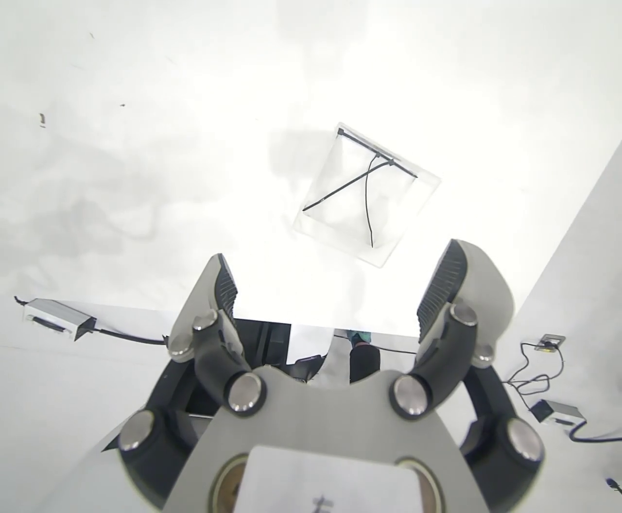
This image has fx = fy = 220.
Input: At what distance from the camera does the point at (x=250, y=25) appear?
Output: 16.7 cm
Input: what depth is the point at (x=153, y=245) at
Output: 24.5 cm
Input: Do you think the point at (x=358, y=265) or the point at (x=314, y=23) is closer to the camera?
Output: The point at (x=314, y=23)
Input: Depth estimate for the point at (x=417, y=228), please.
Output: 23.4 cm
